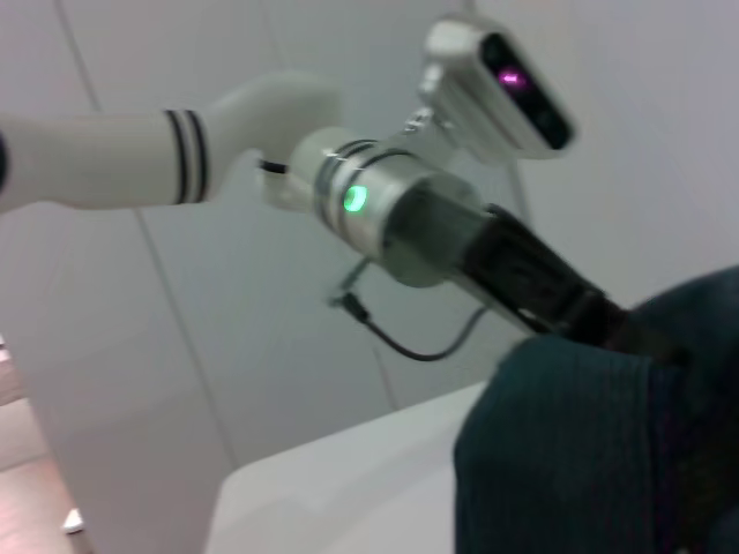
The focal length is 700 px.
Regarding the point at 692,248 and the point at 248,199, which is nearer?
the point at 692,248

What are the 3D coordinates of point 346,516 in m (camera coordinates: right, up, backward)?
(-0.023, -0.176, -0.521)

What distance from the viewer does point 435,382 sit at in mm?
1512

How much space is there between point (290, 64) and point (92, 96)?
0.374 metres

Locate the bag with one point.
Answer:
(601, 463)

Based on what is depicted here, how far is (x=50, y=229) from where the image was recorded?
4.598 ft

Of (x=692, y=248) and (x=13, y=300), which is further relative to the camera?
(x=13, y=300)

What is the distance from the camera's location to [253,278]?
57.09 inches

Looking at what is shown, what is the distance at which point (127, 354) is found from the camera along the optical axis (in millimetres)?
1478

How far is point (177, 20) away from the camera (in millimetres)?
1299

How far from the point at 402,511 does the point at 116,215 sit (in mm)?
1083

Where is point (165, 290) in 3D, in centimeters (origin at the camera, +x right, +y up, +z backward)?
(-43.8, -2.3, -144.9)

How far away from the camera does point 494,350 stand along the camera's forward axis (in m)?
1.494

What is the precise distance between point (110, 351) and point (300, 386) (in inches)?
15.88

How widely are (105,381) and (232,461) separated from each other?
12.51 inches

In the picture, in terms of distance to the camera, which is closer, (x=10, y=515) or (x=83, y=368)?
(x=83, y=368)

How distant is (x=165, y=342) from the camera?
147.5 cm

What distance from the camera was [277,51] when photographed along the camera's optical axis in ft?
4.315
